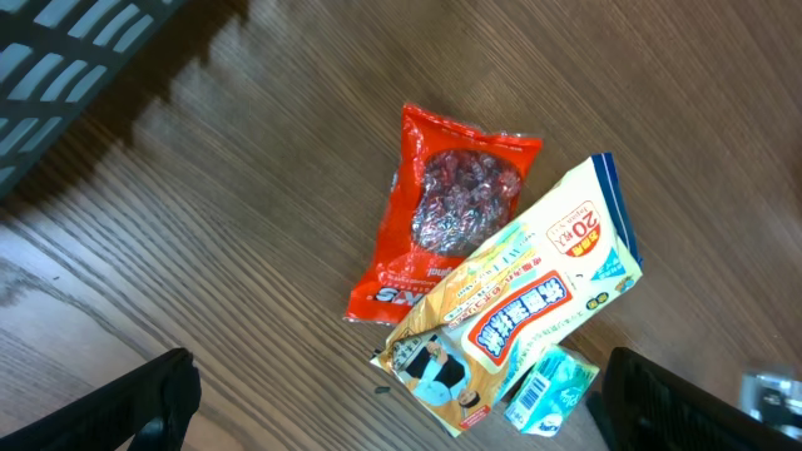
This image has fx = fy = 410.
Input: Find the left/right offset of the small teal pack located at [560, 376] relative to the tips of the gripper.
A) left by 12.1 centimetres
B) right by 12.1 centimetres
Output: B
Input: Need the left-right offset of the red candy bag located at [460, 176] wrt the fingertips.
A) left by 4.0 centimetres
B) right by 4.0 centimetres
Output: B
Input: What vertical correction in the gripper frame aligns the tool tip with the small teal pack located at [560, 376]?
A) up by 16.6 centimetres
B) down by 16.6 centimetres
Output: B
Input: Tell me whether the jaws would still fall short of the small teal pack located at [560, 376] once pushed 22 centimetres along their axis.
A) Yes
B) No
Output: B
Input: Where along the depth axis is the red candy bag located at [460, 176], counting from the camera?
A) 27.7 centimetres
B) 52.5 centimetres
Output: A
